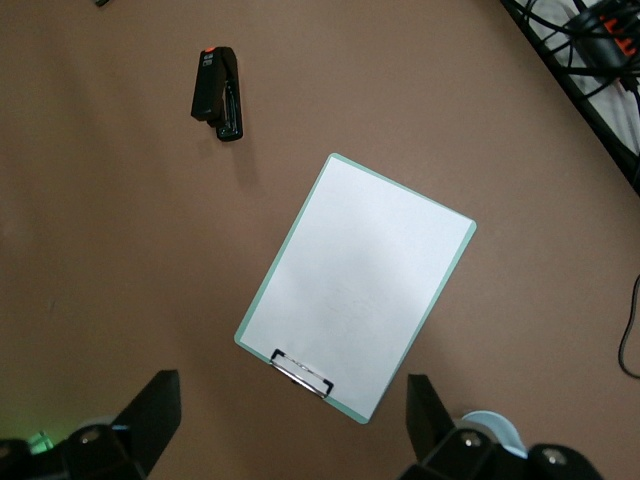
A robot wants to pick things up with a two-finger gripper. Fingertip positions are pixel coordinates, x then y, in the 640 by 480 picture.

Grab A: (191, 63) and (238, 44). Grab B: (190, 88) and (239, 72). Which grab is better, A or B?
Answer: B

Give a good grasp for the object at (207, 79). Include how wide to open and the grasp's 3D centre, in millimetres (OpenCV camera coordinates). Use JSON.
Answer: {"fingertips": [[188, 100], [239, 77]], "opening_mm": 81, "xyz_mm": [-153, -215, 542]}

